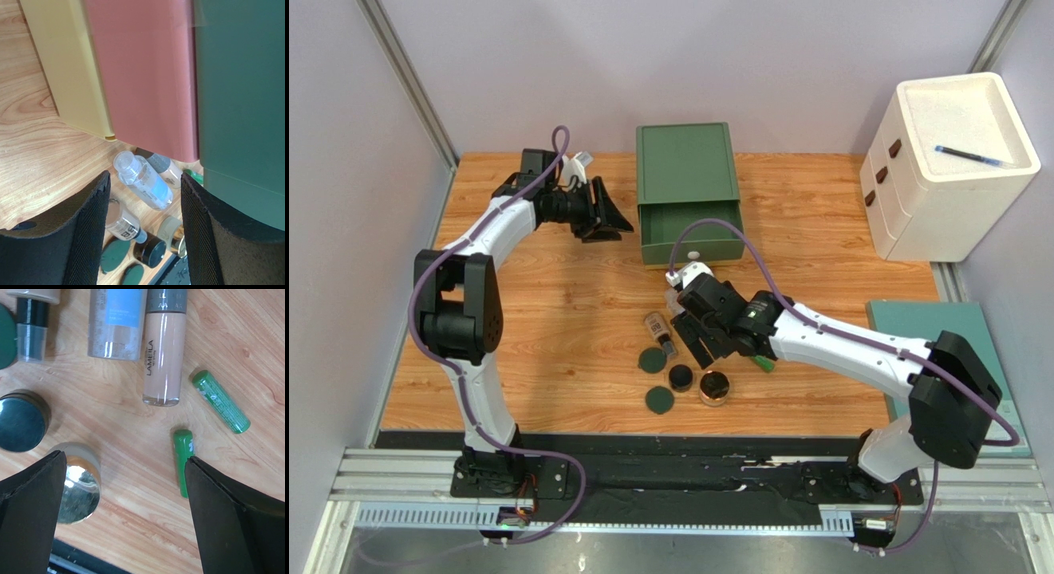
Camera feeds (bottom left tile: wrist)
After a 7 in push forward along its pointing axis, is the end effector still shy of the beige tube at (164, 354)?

no

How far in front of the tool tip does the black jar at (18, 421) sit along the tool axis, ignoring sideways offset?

4.6 cm

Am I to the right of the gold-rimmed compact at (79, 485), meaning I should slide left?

yes

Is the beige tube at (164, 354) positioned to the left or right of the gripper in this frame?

right

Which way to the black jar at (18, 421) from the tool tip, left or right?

left

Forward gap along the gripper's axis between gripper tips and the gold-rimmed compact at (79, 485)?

1.3 cm

